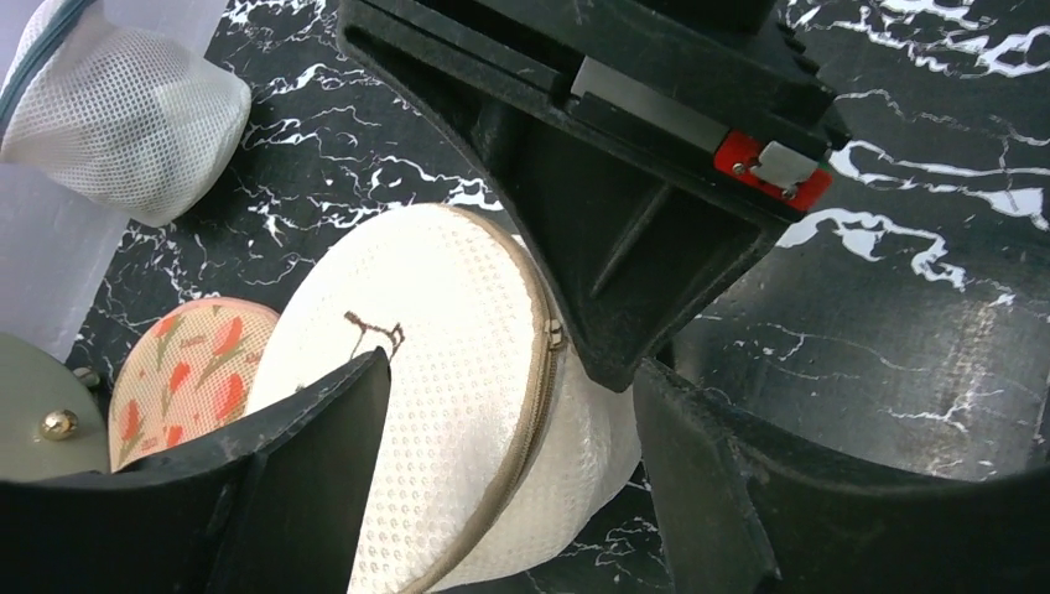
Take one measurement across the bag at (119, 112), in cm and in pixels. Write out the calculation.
Physical size: about 13.9 cm
Opposite edges: (83, 195), (154, 33)
Apparent size = sqrt((154 - 83)^2 + (195 - 33)^2) = 177 px
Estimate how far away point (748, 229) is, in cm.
11.0
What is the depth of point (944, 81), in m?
0.260
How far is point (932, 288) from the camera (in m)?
0.240
